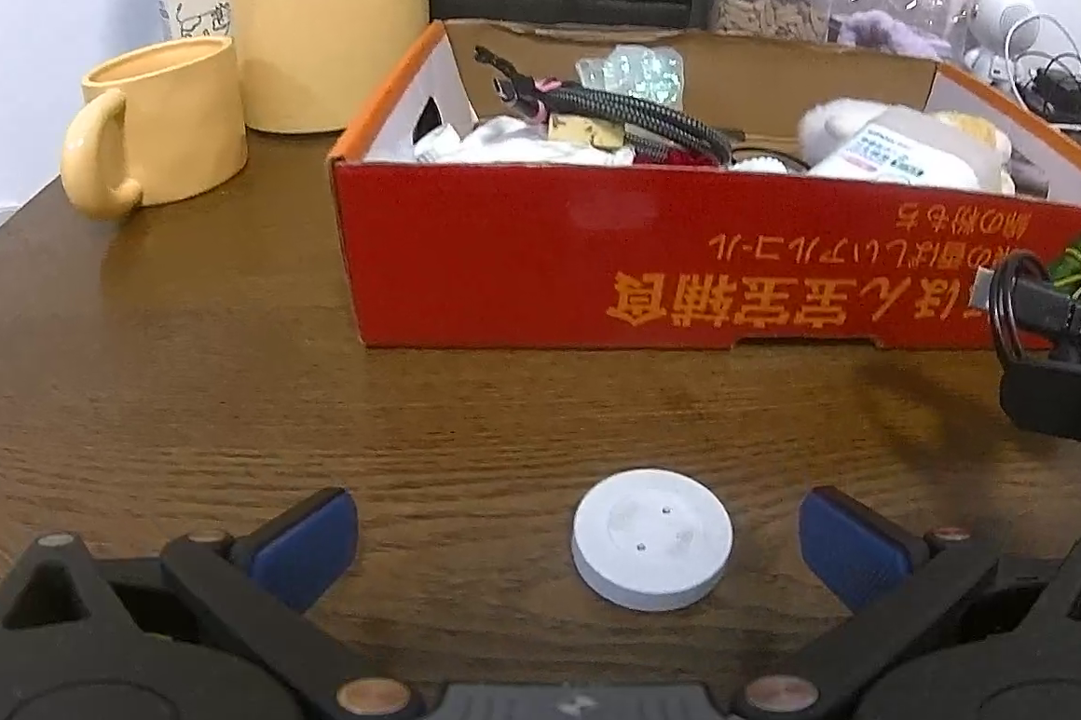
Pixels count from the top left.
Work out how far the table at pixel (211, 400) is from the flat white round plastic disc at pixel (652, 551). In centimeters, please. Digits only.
15.8
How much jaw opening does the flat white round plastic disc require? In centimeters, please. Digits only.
4.2
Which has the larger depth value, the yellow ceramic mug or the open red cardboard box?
yellow ceramic mug
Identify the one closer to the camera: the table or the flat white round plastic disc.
flat white round plastic disc
